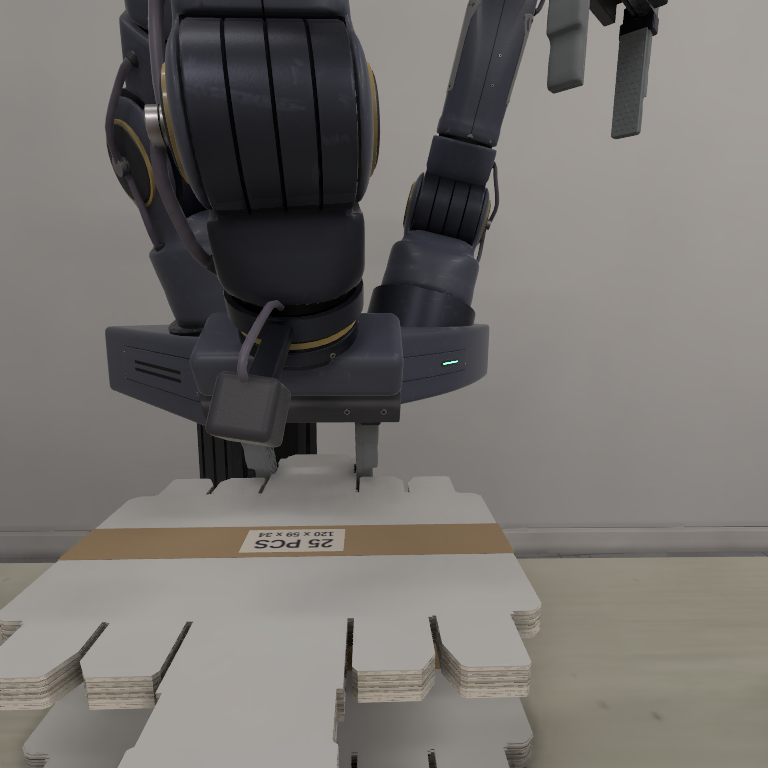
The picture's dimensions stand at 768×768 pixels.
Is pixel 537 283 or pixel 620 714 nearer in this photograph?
pixel 620 714

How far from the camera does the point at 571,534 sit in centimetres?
180.4

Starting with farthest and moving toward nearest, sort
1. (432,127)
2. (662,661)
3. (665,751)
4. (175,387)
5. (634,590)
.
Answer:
(432,127) → (175,387) → (634,590) → (662,661) → (665,751)

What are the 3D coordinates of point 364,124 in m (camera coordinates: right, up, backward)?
(-0.007, 0.094, -0.172)

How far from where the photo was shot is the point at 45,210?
155.2 cm

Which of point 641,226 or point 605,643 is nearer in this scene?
point 605,643

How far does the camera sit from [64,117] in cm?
150.6

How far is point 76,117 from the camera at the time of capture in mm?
1507

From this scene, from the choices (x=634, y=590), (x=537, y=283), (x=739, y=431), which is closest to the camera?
(x=634, y=590)

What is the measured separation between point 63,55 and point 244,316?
1849 millimetres

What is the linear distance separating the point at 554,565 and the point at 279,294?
0.945ft

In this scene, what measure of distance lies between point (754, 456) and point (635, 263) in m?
0.877

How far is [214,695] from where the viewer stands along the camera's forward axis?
147 millimetres

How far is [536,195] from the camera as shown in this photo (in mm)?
1598

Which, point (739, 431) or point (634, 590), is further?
point (739, 431)

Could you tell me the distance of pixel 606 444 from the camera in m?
1.761

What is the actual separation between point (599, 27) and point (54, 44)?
1707mm

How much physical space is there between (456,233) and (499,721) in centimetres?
60.9

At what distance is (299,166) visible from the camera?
17.4cm

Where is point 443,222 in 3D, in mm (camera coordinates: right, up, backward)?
(86, 233, -686)

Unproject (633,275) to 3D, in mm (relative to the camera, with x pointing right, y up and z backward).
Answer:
(868, 378, -1656)

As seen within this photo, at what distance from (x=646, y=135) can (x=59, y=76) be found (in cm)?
189.0

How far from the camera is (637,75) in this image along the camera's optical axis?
372mm
